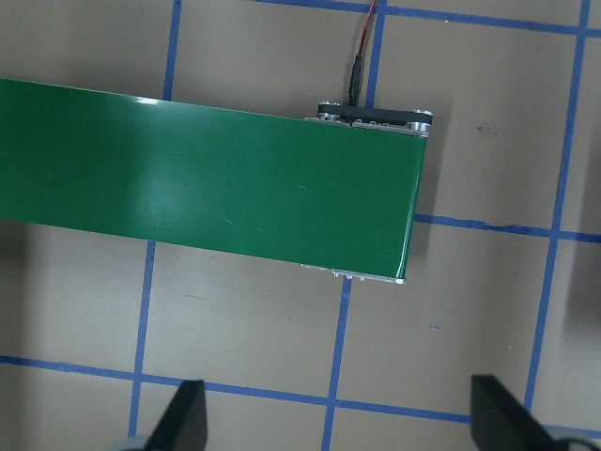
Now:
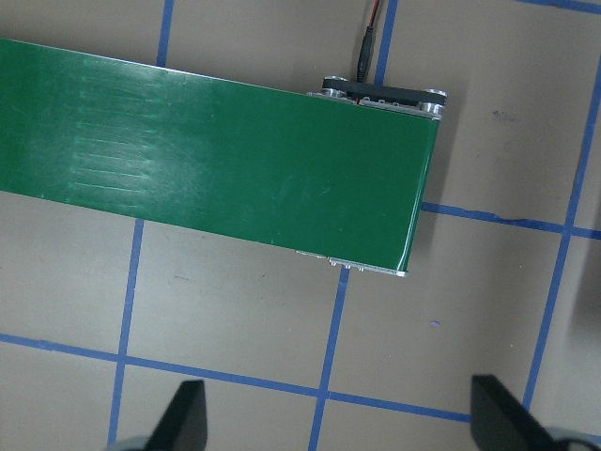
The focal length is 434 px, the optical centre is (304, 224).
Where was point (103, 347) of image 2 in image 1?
[120, 366]
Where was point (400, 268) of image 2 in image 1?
[399, 276]
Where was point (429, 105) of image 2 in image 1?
[417, 124]
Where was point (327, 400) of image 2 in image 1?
[336, 408]
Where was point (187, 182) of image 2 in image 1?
[196, 205]
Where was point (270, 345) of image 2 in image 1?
[279, 357]
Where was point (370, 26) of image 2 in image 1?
[359, 55]
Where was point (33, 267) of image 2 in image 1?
[51, 292]
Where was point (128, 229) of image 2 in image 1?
[140, 252]
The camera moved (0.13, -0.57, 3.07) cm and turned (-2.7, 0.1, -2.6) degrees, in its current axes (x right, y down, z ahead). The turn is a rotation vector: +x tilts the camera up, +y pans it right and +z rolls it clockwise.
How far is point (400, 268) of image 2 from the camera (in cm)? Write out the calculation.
In image 1: (399, 276)
Lens distortion: small
With the camera's turn undone = (399, 276) rotated by (2.7, -0.1, 2.6) degrees = (396, 260)
Disparity in y = 260 − 268 = -8 px, too small to triangulate
Depth by eye ≈ 42.7 cm
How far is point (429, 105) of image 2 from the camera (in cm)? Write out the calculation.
In image 1: (417, 124)
Lens distortion: small
With the camera's turn undone = (417, 124) rotated by (2.7, -0.1, 2.6) degrees = (422, 108)
Disparity in x = 422 − 429 = -7 px, too small to triangulate
Depth by eye ≈ 41.8 cm
